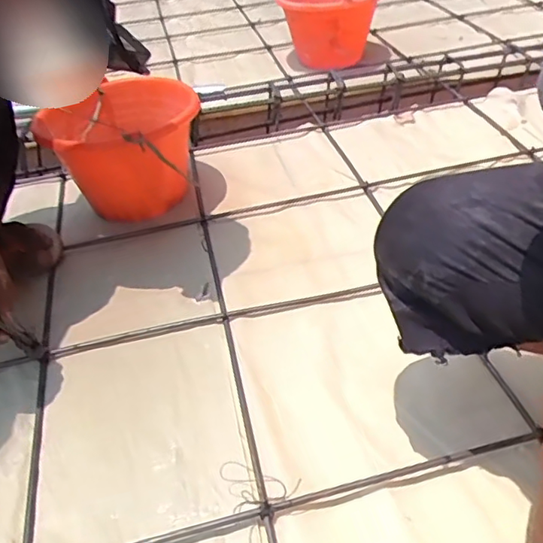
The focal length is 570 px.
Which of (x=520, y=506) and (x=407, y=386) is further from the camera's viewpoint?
(x=407, y=386)

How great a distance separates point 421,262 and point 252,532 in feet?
0.92

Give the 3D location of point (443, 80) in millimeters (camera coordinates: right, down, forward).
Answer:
(366, -407, 1204)

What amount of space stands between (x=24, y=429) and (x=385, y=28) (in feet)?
4.16

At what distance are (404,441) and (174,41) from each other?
3.689 ft

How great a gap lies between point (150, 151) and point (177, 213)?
5.12 inches

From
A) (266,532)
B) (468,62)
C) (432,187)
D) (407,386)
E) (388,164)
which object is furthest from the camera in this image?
(468,62)

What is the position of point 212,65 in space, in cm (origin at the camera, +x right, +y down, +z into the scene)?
(-13.3, -46.4, 127.6)

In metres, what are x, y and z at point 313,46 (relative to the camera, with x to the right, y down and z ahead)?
(0.091, -0.490, 1.233)

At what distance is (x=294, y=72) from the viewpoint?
1238 mm

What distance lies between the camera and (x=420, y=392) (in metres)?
0.61

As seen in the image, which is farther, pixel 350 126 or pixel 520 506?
pixel 350 126

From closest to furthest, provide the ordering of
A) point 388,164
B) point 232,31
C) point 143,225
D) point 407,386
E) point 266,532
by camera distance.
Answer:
point 266,532
point 407,386
point 143,225
point 388,164
point 232,31

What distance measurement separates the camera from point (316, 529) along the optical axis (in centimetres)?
50.4

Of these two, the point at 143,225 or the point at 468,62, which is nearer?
the point at 143,225

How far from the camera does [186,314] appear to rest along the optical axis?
2.264 feet

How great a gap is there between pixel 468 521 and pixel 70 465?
0.38 meters

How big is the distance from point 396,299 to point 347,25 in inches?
38.49

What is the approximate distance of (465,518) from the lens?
50.6 cm

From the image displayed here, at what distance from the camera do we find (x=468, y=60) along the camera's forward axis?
1.21 m

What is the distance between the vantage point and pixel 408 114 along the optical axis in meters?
1.09

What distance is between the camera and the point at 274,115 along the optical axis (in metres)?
1.12

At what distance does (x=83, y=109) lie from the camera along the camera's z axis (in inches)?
32.91
